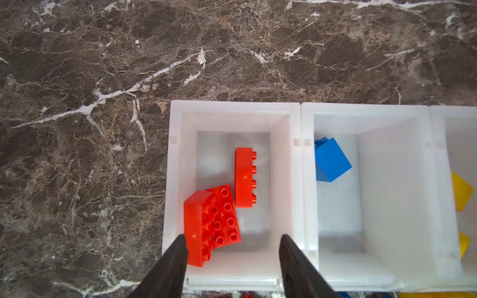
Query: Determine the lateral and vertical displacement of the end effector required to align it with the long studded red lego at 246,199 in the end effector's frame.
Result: right 17 millimeters and down 46 millimeters
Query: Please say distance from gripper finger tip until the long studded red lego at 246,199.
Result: 97 millimeters
